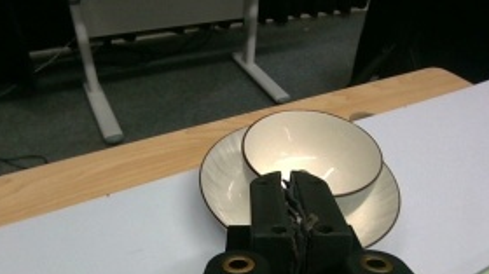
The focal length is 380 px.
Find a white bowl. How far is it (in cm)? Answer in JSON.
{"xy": [297, 140], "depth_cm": 35.1}
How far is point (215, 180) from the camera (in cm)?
35.4
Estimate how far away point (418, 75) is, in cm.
63.2
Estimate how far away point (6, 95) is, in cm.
162.6
